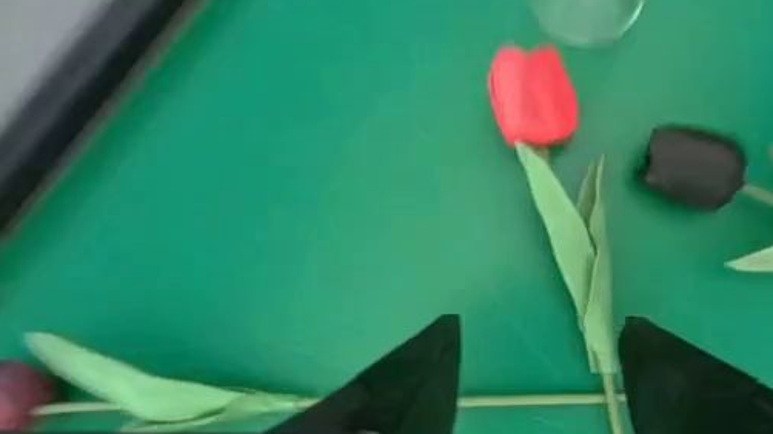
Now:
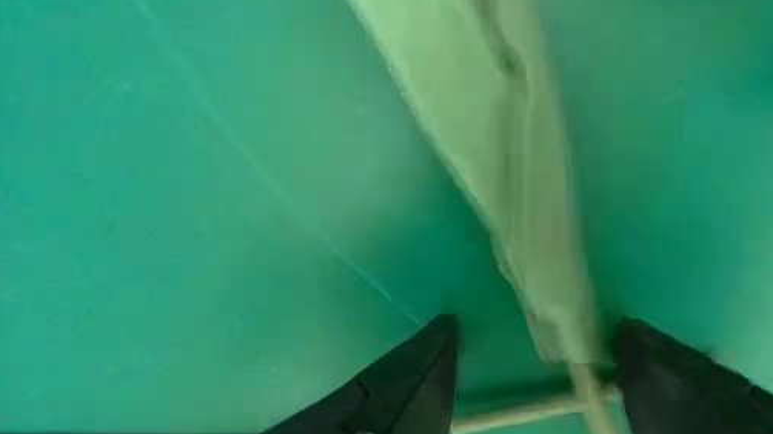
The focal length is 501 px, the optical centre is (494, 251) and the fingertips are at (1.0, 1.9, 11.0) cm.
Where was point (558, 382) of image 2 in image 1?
[596, 387]
